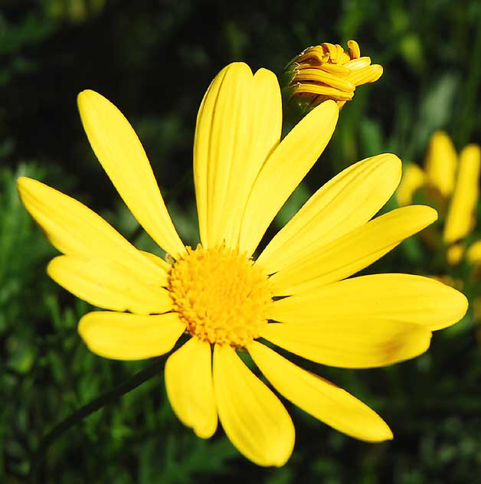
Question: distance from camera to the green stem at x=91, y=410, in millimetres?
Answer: Somewhere near 151 mm.

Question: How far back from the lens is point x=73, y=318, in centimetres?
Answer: Around 19.8 cm.

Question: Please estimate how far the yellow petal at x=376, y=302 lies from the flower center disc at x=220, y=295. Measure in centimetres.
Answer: Around 2.1 cm, point to point.

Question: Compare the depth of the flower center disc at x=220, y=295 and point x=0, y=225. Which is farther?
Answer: I'd go with point x=0, y=225.

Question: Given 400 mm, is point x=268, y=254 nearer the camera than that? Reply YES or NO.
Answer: YES

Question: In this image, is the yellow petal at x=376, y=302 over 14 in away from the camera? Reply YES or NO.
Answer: NO

